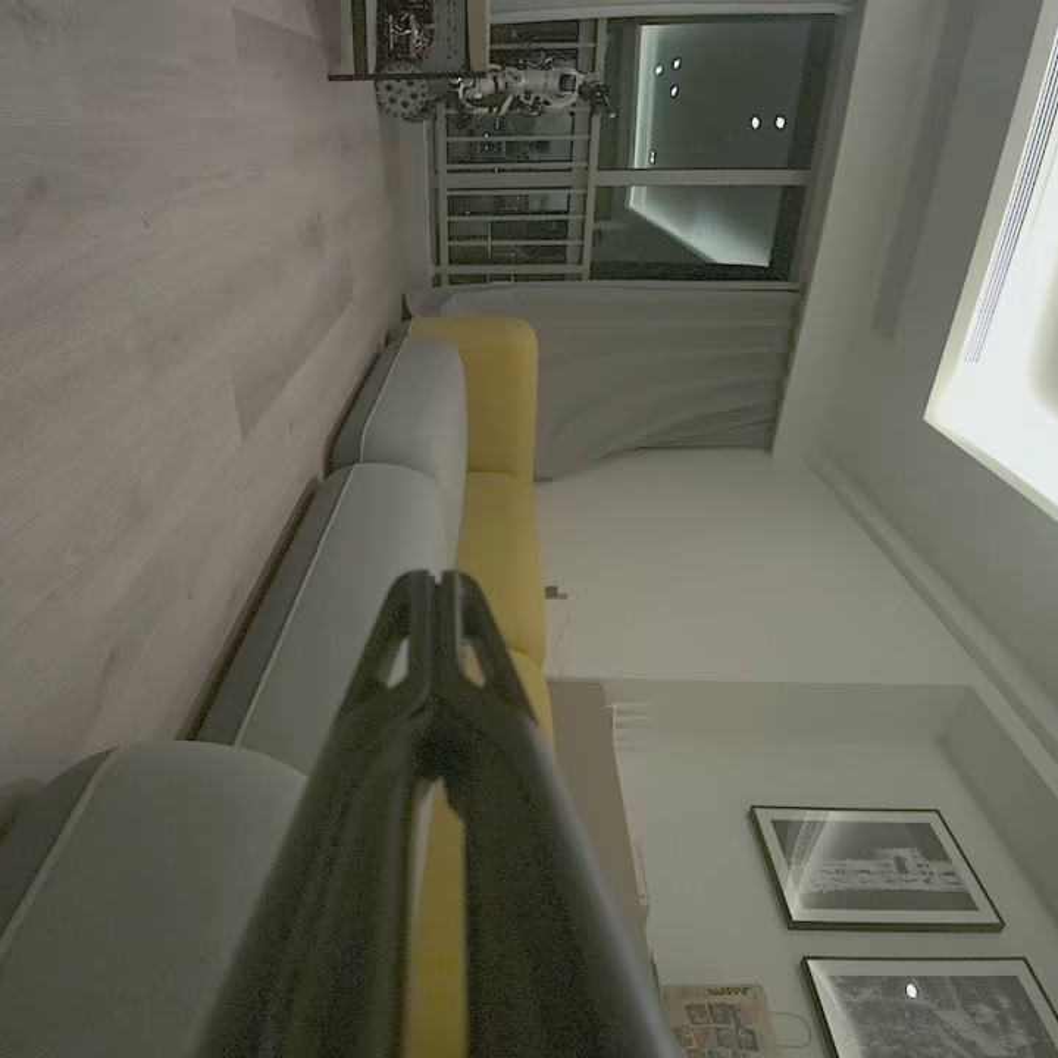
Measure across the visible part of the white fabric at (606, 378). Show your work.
Real span ≈ 94.3 cm
Edges: (604, 283), (608, 454)
Span in pixels = sqrt((608 - 604)^2 + (454 - 283)^2) = 171 px
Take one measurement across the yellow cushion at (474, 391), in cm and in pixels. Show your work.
Real span ≈ 67.4 cm
Edges: (474, 316), (474, 469)
Span in pixels = 469 - 316 = 153 px
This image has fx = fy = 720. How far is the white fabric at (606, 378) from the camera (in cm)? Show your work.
Depth = focal length * real span / span in pixels = 720 * 94.3 / 171 = 397.1 cm
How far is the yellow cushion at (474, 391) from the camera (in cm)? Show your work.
Depth = focal length * real span / span in pixels = 720 * 67.4 / 153 = 317.2 cm
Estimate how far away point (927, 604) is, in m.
2.995
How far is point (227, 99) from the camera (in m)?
1.316
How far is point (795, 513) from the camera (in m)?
3.683
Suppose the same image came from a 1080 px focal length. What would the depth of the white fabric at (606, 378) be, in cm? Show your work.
Depth = focal length * real span / span in pixels = 1080 * 94.3 / 171 = 595.6 cm
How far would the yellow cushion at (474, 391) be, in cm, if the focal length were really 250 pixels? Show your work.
Depth = focal length * real span / span in pixels = 250 * 67.4 / 153 = 110.1 cm
